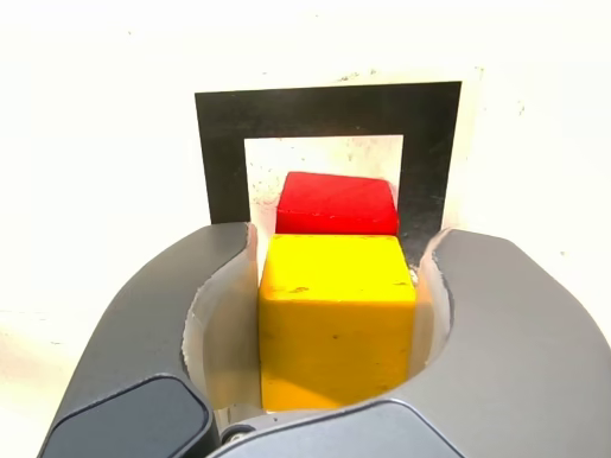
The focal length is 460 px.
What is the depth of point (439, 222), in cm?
18.8
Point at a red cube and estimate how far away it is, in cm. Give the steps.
Position in the image: (320, 204)
Edge pixels: (279, 202), (395, 207)
Span in pixels = sqrt((395 - 279)^2 + (207 - 202)^2) = 116 px
Physical span: about 4.0 cm
Depth = focal length * physical span / span in pixels = 460 * 4.0 / 116 = 15.9 cm
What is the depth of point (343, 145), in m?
0.179
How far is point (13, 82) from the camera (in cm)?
18.8
